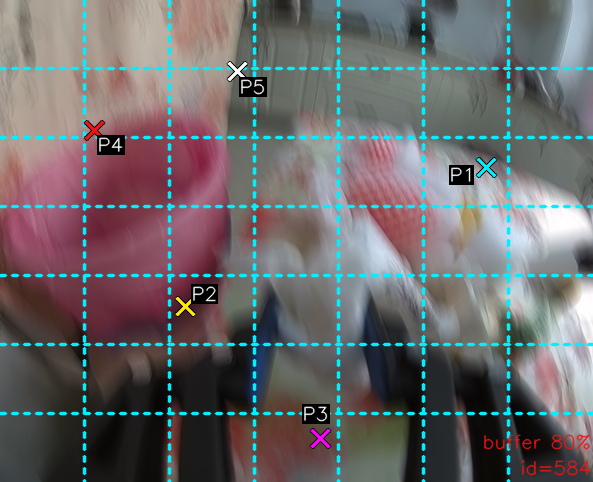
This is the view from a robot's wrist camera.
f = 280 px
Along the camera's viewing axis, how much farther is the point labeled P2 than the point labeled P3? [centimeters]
8.2
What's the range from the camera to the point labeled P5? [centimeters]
157.3
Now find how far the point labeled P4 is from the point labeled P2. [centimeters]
28.1
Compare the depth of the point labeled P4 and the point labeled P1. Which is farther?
point labeled P1
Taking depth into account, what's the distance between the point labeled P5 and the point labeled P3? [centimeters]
194.9
